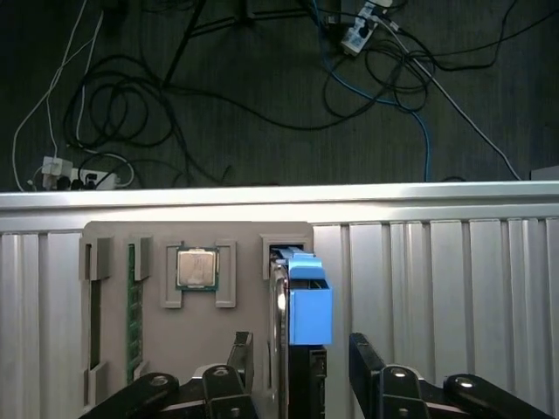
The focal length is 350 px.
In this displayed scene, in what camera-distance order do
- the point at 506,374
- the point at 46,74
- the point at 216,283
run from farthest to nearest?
1. the point at 46,74
2. the point at 506,374
3. the point at 216,283

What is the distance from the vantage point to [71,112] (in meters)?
1.136

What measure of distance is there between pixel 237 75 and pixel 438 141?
0.725 m

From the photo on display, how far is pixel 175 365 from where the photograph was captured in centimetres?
30.6

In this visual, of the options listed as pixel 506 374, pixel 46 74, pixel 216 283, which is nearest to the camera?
pixel 216 283

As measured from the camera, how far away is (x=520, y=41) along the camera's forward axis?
1.199m

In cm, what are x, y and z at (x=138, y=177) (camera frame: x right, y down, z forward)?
(-46.4, -11.9, 113.5)

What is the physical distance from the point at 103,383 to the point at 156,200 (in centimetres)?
16.4

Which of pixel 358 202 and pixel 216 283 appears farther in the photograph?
pixel 358 202

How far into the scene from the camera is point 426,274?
0.329 m

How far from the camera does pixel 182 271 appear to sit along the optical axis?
0.978 feet

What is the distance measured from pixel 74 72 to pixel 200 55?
0.423 m

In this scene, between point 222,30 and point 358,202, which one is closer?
point 358,202

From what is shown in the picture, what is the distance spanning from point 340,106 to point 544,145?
2.431 feet

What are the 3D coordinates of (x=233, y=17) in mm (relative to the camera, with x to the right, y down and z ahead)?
(-152, -653, 1143)

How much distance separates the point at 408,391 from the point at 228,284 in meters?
0.222

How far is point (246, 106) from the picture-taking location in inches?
45.44

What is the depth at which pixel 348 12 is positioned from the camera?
3.767 ft

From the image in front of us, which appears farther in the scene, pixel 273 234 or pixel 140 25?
pixel 140 25

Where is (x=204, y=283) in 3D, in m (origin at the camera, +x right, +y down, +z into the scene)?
(-0.065, 0.060, 0.299)

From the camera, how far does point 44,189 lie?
43.39 inches

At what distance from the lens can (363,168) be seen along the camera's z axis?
116.8cm

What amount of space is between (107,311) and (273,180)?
88.0 centimetres
